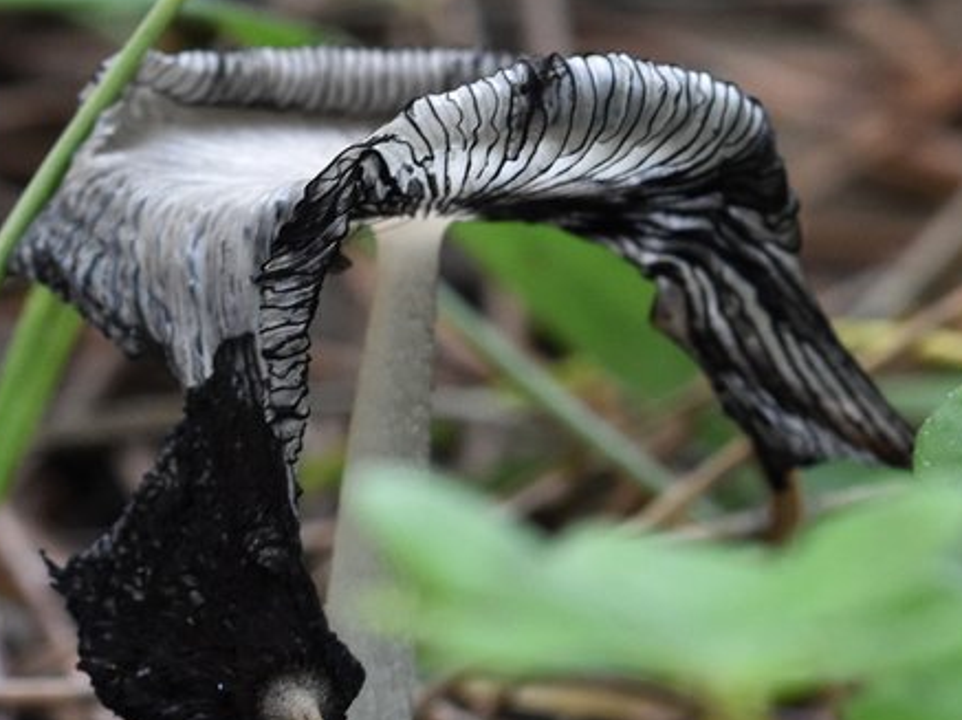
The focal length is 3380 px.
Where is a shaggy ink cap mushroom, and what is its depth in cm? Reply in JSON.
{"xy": [260, 258], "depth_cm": 20.1}
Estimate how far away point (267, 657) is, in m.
0.208
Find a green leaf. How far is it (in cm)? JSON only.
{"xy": [676, 593], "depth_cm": 14.2}
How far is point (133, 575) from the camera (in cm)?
20.8
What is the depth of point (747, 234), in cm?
23.8
